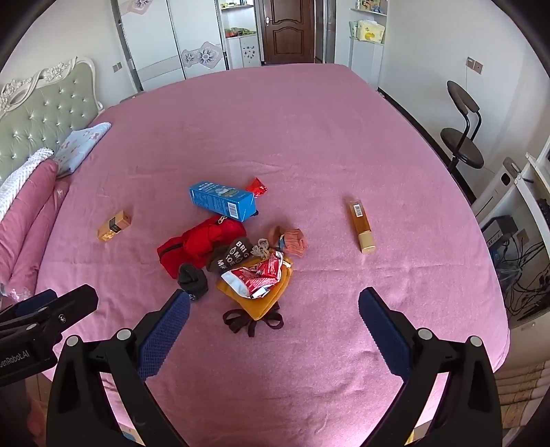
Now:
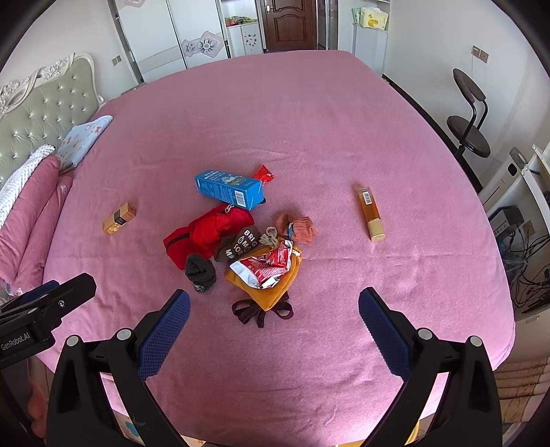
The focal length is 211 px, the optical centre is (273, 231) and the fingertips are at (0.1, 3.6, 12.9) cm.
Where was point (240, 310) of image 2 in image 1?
[231, 319]
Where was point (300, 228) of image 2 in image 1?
[291, 240]
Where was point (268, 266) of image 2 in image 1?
[259, 276]
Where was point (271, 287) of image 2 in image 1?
[262, 297]
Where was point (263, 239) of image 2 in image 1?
[254, 251]
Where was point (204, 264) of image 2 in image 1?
[196, 273]
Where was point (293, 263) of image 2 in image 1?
[283, 274]
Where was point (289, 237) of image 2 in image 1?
[280, 248]
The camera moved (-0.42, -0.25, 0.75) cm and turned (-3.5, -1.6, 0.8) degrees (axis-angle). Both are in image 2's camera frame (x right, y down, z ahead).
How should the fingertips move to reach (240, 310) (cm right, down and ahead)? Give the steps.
Same point in image 1: (231, 319)
Lens distortion: small
With the camera's turn undone = (231, 319) rotated by (3.5, 1.6, -0.8) degrees = (239, 304)
Shift in y = 304 - 310 = -6 px, too small to triangulate
Depth ~ 34.8 cm
Right of the camera ~ -5.8 cm
Down from the camera ~ 13.9 cm
Offset = (right, down, depth) - fingertips = (-5.8, 13.9, 34.8) - (0.1, 3.6, 12.9) = (-5.9, 10.3, 21.9) cm
Would the fingertips close on that exact spot? no
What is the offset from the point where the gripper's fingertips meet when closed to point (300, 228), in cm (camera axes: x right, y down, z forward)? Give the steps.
Same point in image 1: (291, 240)
Lens distortion: small
With the camera's turn undone = (291, 240) rotated by (3.5, 1.6, -0.8) degrees = (297, 227)
Shift in x = 297 - 300 = -3 px, too small to triangulate
Depth ~ 38.0 cm
Right of the camera = (x - centre x) * depth / focal length = (300 - 273) * 38.0 / 211 = 4.9 cm
Down from the camera = (y - centre y) * depth / focal length = (228 - 231) * 38.0 / 211 = -0.5 cm
Offset = (right, down, depth) - fingertips = (4.9, -0.5, 38.0) - (0.1, 3.6, 12.9) = (4.8, -4.1, 25.1) cm
Would the fingertips close on that exact spot? no
